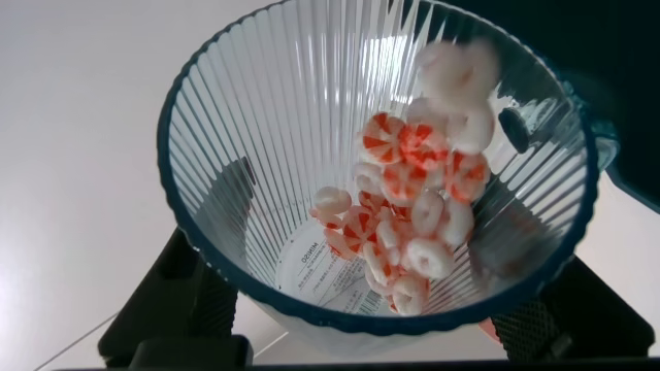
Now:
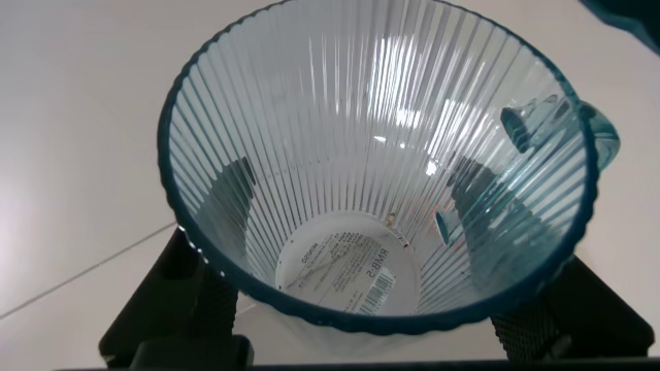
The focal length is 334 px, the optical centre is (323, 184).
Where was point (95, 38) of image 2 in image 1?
[58, 126]
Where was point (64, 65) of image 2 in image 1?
[30, 154]
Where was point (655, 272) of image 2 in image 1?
[619, 287]
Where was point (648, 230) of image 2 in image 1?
[601, 247]
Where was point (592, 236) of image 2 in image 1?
hidden
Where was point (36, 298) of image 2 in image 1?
out of view
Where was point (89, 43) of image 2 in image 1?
[53, 131]
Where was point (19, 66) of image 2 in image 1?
out of view
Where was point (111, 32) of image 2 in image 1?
[74, 118]
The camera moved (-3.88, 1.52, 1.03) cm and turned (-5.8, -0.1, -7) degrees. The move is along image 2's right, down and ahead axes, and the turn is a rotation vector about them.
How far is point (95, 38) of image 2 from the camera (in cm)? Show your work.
In image 1: (58, 126)
Lens distortion: small
Without the rotation = (58, 126) rotated by (5.8, 0.1, 7) degrees = (63, 58)
Shift in x = 63 - 95 = -32 px
Pixels from centre = 63 - 323 = -260 px
Depth = (focal length * move right - pixels from centre * move ahead) / shift = (334 * (-3.88) - (-260) * 1.03) / (-32) = (-1295.92 - (-267.8)) / (-32) = -1028.12 / (-32) = 32.1 cm
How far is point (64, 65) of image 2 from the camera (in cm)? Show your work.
In image 1: (30, 154)
Lens distortion: small
Without the rotation = (30, 154) rotated by (5.8, 0.1, 7) degrees = (33, 83)
Shift in x = 33 - 64 = -31 px
Pixels from centre = 33 - 323 = -290 px
Depth = (focal length * move right - pixels from centre * move ahead) / shift = (334 * (-3.88) - (-290) * 1.03) / (-31) = (-1295.92 - (-298.7)) / (-31) = -997.22 / (-31) = 32.2 cm
